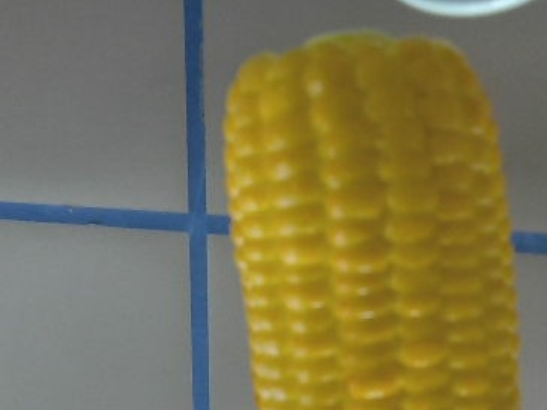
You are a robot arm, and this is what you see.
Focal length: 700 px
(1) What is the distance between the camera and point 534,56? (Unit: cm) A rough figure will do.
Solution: ~30 centimeters
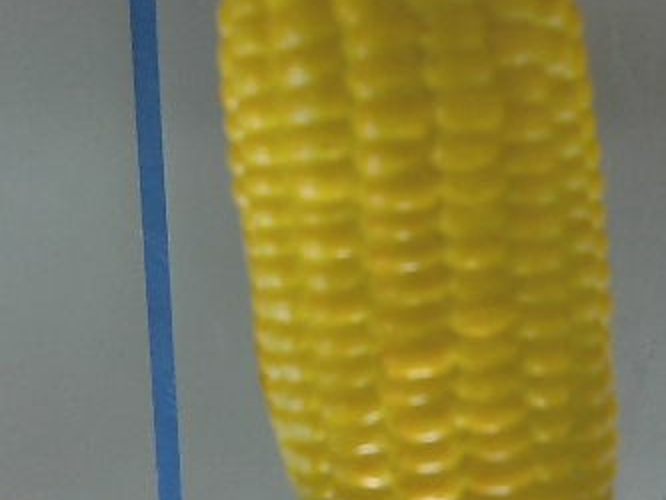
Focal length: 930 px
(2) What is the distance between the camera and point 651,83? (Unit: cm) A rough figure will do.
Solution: ~29 centimeters
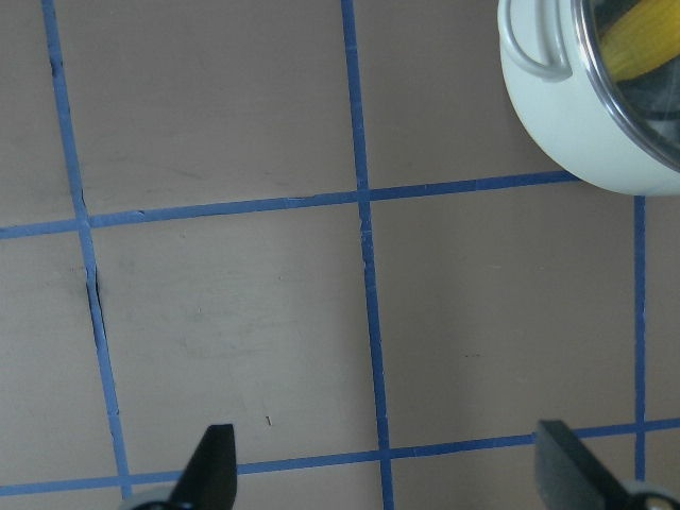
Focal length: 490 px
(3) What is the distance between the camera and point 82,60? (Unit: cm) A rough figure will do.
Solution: ~40 centimeters
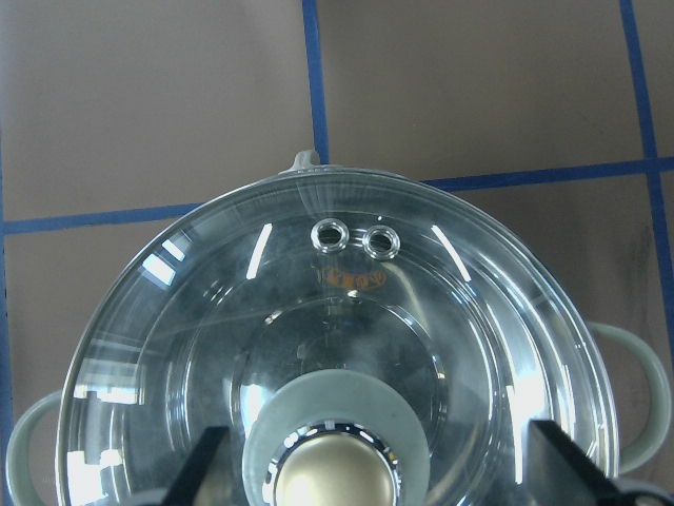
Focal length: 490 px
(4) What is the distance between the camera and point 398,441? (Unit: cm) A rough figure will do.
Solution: ~17 centimeters
